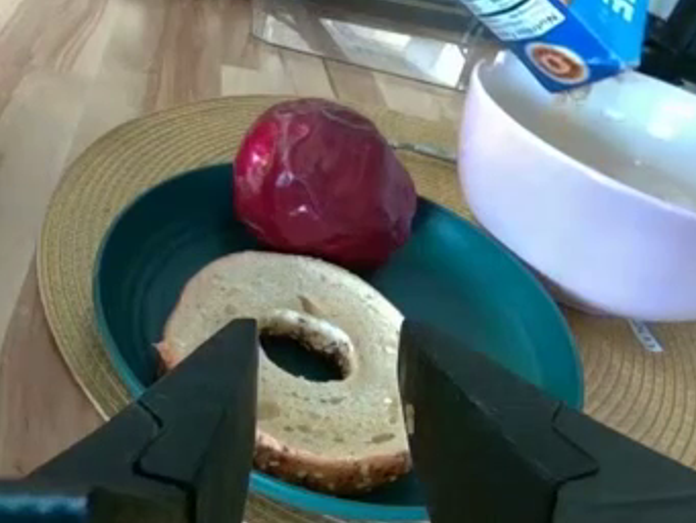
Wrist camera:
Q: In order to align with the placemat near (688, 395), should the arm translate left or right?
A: In the photo, the placemat near (688, 395) is found to the right of the gripper.
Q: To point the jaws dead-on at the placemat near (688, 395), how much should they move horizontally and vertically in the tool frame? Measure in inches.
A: The alignment correction needed for the placemat near (688, 395) in gripper coordinates is 7.3 in right and 4.8 in down.
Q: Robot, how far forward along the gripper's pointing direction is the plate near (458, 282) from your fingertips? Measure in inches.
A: The forward distance from the fingertips along the tool axis to the plate near (458, 282) is 7.9 in.
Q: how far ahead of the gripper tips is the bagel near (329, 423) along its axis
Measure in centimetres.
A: To be level with the bagel near (329, 423), the gripper must still advance 9.1 cm.
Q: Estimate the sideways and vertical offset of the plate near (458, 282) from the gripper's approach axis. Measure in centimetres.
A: The alignment correction needed for the plate near (458, 282) in the gripper's frame is 7.7 cm right and 7.8 cm down.
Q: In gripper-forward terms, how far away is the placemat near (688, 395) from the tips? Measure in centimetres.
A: The placemat near (688, 395) lies ahead of the gripper tips, along the gripper axis, by 17.1 cm.
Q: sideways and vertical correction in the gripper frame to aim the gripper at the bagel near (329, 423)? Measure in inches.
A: The alignment correction needed for the bagel near (329, 423) in the end effector's frame is 0.3 in right and 3.2 in down.
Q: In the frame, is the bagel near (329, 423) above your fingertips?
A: No.
